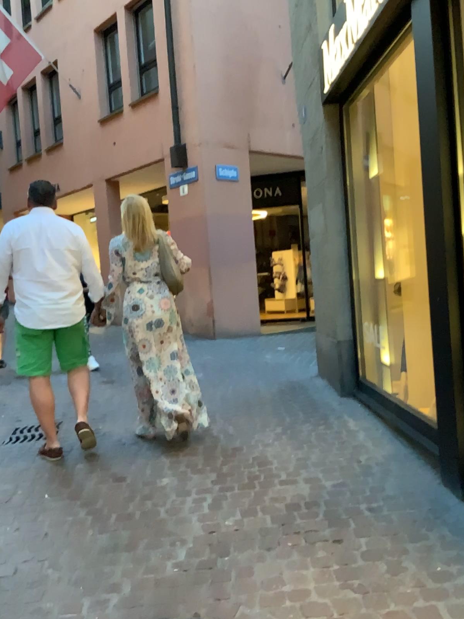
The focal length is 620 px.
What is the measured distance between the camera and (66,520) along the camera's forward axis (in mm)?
3106

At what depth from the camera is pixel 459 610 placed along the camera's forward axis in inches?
83.6

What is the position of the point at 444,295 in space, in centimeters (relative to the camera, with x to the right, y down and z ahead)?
(101, -7, 294)

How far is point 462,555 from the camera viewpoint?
2478 millimetres

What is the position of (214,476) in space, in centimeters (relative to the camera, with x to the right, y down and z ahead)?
(-10, 94, 354)

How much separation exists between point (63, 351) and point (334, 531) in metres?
2.14

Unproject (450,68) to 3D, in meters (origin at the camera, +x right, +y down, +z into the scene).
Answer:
(1.02, -1.13, 2.89)

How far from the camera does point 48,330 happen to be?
3.97 meters

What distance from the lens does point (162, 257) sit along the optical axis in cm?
419

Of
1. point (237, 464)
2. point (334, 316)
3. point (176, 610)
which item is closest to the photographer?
point (176, 610)

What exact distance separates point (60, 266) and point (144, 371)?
88cm

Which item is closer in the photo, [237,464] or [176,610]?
[176,610]

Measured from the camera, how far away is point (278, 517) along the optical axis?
2.95 meters

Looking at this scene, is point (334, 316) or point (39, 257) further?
point (334, 316)

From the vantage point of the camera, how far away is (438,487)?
10.2 feet

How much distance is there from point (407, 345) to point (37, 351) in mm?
2286

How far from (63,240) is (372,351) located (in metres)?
2.34

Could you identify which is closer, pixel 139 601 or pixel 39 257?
pixel 139 601

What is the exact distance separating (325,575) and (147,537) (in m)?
0.86

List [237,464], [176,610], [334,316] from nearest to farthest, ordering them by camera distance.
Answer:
[176,610]
[237,464]
[334,316]

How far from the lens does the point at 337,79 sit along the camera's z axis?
4296 millimetres

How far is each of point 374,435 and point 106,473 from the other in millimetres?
1715

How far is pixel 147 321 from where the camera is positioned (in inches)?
163
